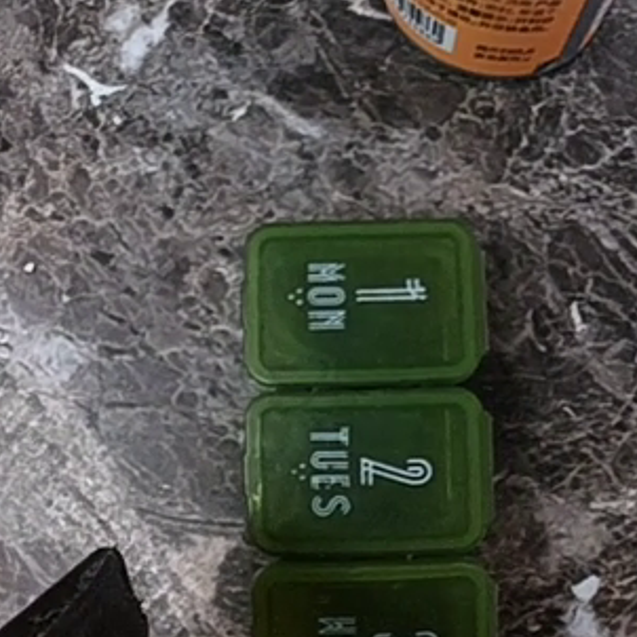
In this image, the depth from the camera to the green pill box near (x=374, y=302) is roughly 121 mm.
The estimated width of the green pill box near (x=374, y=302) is 27 mm.
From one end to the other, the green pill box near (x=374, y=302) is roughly 41 mm.
